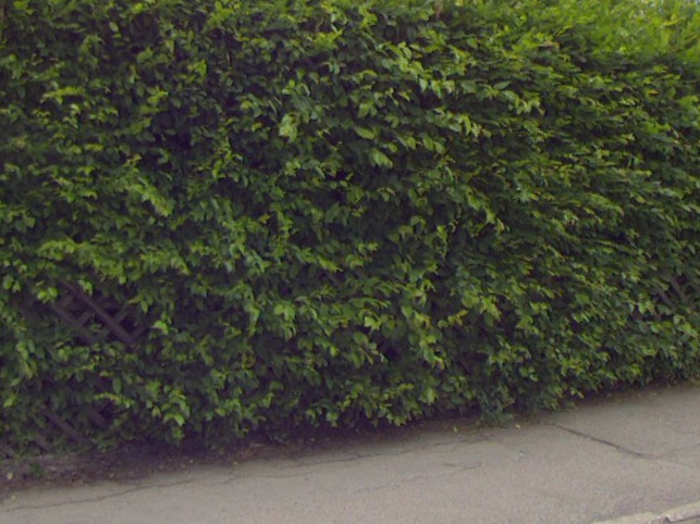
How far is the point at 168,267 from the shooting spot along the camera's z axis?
5994 mm

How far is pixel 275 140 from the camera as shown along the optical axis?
628 cm

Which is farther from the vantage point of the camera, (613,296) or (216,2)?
(613,296)

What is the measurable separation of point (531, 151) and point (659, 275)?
1.92m

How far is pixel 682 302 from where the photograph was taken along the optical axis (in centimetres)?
848

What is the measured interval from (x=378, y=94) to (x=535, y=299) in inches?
72.6

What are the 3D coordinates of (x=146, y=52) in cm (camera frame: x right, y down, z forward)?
(-113, -111, 579)

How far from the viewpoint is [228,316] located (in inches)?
246

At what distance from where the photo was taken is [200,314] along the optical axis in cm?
615

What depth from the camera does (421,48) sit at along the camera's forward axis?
6.96m

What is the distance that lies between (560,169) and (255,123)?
247 centimetres

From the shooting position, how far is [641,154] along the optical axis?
320 inches

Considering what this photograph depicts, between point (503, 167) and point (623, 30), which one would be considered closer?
point (503, 167)

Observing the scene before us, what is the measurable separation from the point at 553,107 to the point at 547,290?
4.04 feet

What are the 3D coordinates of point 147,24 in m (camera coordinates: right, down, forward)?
(-1.12, -1.26, 5.78)

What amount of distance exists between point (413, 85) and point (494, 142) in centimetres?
78

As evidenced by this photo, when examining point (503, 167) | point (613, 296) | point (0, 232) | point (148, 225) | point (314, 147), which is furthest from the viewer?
point (613, 296)

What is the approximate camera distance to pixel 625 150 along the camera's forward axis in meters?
8.07

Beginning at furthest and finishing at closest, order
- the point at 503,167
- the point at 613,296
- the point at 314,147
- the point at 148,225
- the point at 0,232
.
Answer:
the point at 613,296, the point at 503,167, the point at 314,147, the point at 148,225, the point at 0,232

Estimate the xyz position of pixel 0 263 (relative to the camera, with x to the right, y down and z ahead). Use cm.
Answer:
(-181, 1, 539)

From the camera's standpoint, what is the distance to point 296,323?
646 cm

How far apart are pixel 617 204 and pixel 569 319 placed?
87cm

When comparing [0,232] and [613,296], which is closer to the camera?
[0,232]
